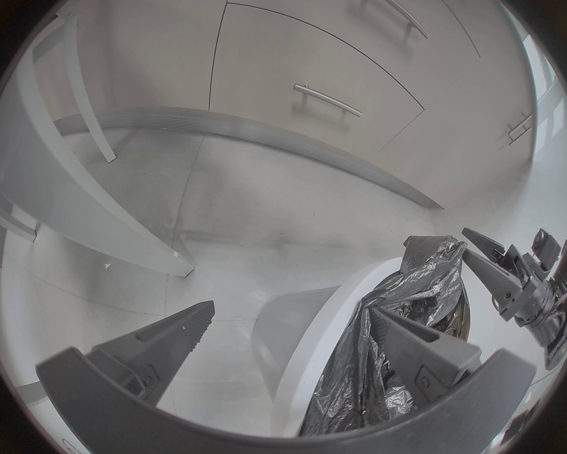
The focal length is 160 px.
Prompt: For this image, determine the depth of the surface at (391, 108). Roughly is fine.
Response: 263 millimetres

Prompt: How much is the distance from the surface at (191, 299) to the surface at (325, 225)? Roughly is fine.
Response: 361 millimetres

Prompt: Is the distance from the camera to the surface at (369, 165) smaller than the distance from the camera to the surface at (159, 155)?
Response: no

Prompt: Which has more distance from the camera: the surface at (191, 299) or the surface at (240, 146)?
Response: the surface at (240, 146)

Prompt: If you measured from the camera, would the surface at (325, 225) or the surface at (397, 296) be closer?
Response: the surface at (397, 296)

